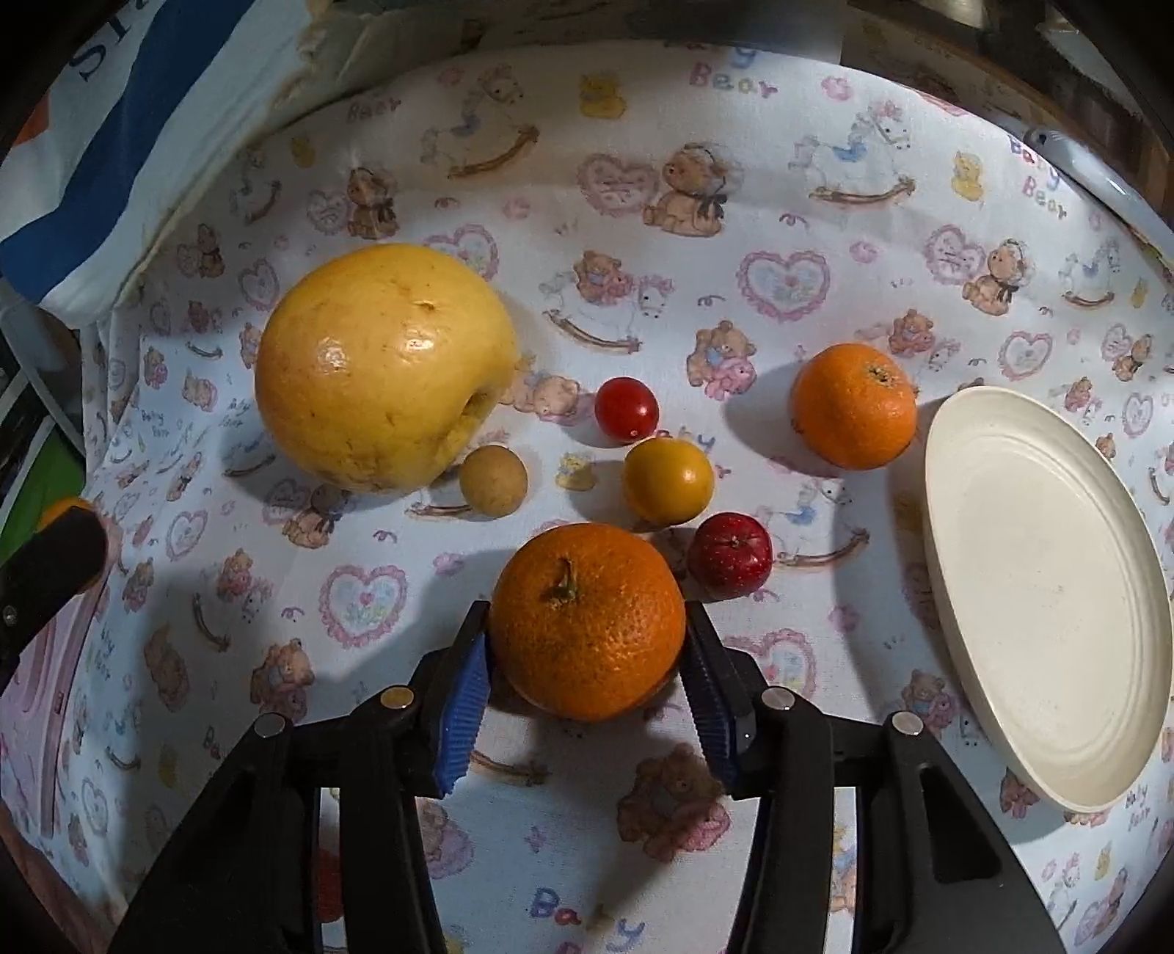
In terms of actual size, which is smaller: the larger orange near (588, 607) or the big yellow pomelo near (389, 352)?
the larger orange
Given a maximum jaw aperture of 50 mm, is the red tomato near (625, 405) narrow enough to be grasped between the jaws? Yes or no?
yes
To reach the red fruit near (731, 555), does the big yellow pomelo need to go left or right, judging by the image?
right
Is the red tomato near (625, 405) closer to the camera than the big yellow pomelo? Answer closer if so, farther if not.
farther
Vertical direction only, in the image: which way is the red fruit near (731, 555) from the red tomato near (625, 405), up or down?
down
